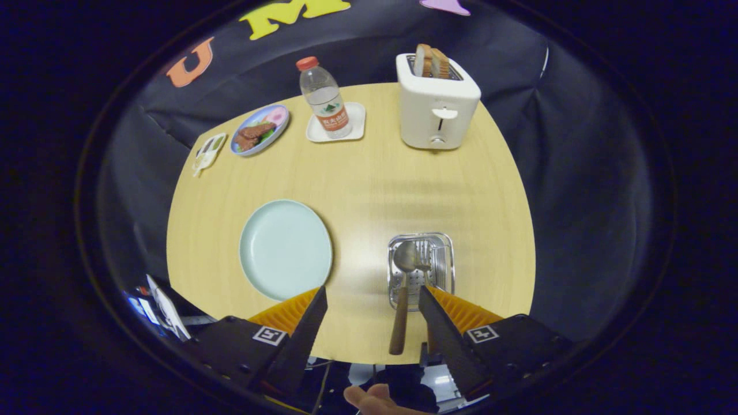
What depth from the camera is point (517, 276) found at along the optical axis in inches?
10.19

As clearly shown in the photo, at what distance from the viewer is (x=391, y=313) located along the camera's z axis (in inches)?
10.66

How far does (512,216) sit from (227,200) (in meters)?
0.672

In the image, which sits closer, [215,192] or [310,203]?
[310,203]

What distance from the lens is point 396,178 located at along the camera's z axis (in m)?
0.348

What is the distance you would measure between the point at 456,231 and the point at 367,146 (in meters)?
0.269

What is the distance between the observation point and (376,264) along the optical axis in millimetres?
302

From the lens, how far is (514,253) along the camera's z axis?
27.4 cm

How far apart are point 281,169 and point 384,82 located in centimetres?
50.7

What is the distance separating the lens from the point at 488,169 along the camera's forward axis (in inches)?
13.03

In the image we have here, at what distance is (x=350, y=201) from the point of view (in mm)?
343

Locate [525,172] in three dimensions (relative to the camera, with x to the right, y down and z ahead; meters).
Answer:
(0.697, -0.207, 0.623)

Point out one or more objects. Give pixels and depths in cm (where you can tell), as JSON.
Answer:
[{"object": "wire cutlery holder", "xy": [447, 242]}, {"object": "bare plate", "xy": [285, 249], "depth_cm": 32.0}]

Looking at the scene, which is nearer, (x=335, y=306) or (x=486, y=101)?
(x=335, y=306)

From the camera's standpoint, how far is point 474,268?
279mm

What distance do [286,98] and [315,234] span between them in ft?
2.157

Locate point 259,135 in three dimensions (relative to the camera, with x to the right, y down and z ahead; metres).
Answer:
(-0.319, -0.242, 0.399)

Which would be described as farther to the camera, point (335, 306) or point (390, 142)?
point (390, 142)
